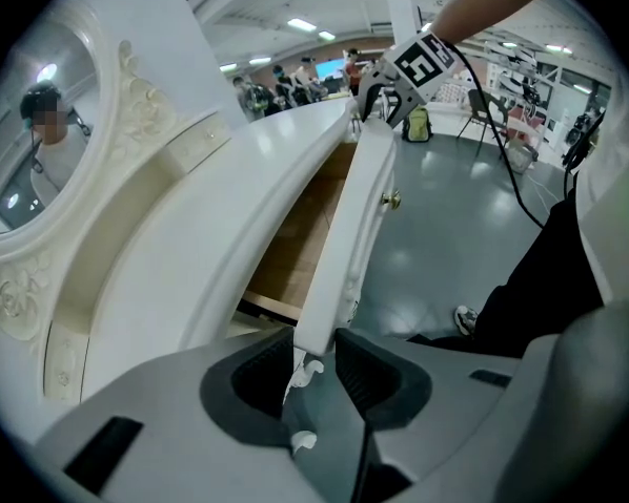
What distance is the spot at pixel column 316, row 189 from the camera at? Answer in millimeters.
329mm
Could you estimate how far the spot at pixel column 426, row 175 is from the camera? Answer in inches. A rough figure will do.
45in
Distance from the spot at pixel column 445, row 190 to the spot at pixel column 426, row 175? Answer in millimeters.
228mm
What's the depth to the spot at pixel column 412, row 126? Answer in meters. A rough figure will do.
1.33m
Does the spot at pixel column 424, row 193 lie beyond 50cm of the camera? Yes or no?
yes
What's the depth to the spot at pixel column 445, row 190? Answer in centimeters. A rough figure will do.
102cm
